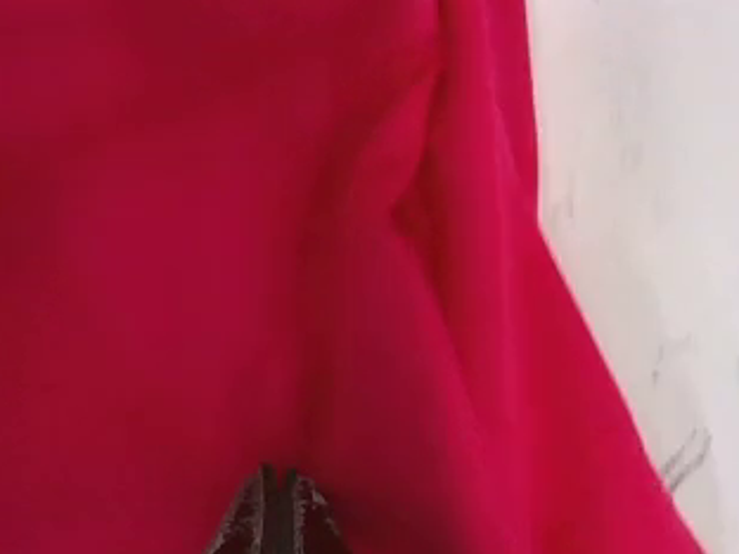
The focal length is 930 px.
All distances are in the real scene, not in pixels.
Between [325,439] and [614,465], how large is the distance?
0.05m

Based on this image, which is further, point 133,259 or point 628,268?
point 628,268

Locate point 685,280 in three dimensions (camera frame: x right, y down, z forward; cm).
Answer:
(5.6, 0.1, 17.1)

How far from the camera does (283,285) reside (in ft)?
0.49

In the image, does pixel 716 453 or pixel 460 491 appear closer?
pixel 460 491

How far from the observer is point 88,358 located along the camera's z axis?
5.73 inches

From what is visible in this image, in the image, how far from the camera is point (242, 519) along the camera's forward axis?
0.12m

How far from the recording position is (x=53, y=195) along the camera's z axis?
0.14m

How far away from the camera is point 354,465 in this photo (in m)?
0.14

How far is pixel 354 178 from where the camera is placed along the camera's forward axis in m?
0.15

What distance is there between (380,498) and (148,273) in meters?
0.05

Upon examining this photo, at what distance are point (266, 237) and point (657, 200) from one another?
71 mm

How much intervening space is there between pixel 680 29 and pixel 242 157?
0.08 meters

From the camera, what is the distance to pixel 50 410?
0.14m

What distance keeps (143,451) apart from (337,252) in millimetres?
45

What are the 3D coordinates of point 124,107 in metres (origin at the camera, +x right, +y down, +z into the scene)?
(-0.039, -0.026, 0.146)

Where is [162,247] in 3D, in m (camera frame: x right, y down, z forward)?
(-0.033, -0.005, 0.148)

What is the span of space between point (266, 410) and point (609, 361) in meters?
0.06

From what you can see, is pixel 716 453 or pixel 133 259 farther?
pixel 716 453

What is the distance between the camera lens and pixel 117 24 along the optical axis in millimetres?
144

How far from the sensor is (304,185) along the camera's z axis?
0.15m
